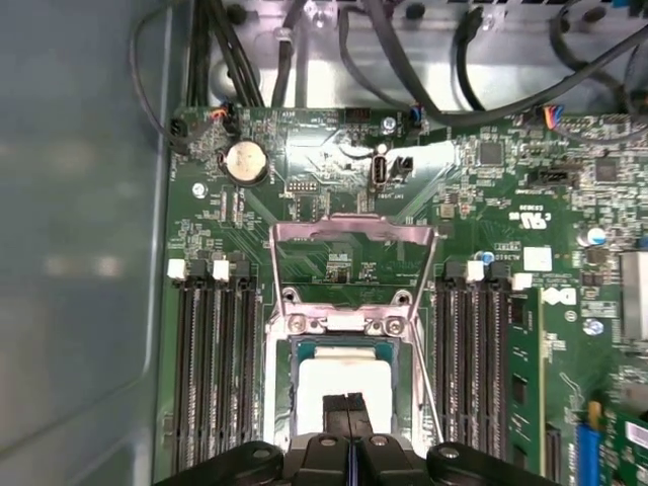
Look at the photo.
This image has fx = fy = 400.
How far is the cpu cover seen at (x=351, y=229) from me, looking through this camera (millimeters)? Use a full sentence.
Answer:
Measured from the camera, the cpu cover seen at (x=351, y=229) is 199 mm away.
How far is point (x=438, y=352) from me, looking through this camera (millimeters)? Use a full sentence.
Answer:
Measured from the camera, point (x=438, y=352) is 192 mm away.
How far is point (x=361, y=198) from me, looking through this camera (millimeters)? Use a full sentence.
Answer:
Measured from the camera, point (x=361, y=198) is 201 mm away.
